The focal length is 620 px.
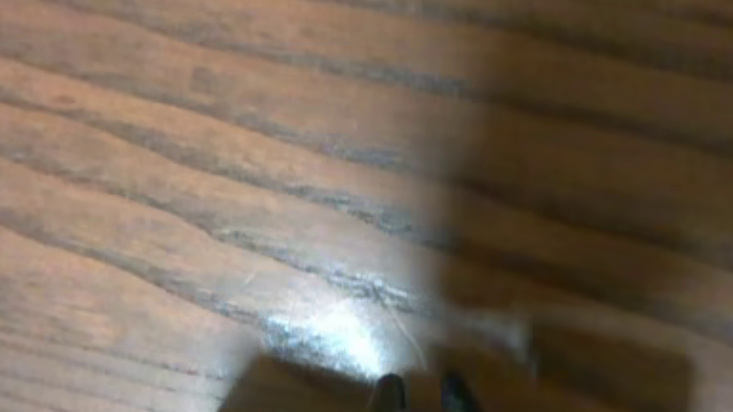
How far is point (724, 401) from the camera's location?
0.338 ft

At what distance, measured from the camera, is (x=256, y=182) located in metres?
0.119

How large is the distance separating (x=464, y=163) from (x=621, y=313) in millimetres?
38

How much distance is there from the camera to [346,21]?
0.111 m

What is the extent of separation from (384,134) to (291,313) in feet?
0.129

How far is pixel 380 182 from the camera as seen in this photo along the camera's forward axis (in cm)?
11.3

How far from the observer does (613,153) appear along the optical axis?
10.2 centimetres

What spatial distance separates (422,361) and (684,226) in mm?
52

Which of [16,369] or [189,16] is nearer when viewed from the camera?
[189,16]

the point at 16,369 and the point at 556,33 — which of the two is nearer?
the point at 556,33

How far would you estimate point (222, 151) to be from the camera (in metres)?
0.120

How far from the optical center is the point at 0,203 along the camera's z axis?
0.135 meters

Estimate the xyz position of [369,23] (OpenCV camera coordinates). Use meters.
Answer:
(0.001, -0.032, 0.110)

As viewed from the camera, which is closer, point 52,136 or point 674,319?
point 674,319

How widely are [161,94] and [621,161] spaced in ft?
0.282

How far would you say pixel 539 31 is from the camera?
0.336 feet

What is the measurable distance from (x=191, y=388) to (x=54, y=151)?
56 mm

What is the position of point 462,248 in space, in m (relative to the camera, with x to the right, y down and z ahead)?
(0.017, 0.008, 0.111)

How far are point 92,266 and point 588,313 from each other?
0.324 ft

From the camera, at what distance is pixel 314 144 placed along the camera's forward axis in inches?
4.54

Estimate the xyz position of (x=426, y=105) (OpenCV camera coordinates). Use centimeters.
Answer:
(1.1, -1.8, 10.9)
